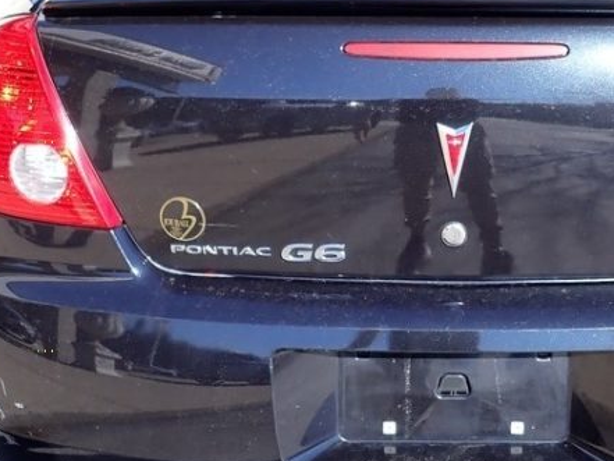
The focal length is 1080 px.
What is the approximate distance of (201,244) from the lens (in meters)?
1.92

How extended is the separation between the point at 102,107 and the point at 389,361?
66cm

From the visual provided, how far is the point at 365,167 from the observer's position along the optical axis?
1824 millimetres

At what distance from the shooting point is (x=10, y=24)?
6.56 ft

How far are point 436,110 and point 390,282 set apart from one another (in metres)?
0.31

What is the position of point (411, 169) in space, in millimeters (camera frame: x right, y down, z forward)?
(176, -103, 1808)

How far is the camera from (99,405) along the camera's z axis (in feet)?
6.51

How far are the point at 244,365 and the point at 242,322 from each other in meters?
0.07

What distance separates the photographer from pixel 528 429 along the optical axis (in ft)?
6.15

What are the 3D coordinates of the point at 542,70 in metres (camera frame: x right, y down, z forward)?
(0.39, -0.27, 1.76)

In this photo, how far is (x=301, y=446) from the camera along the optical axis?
1912 millimetres

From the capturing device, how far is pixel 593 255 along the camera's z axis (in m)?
1.83

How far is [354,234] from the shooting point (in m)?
1.86

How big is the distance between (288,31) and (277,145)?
7.7 inches

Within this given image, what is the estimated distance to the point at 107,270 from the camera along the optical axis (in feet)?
6.41

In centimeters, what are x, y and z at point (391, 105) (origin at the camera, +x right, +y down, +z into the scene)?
(14, -21, 178)

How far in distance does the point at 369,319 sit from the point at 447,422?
24 cm

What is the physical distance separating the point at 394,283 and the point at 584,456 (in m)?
0.45
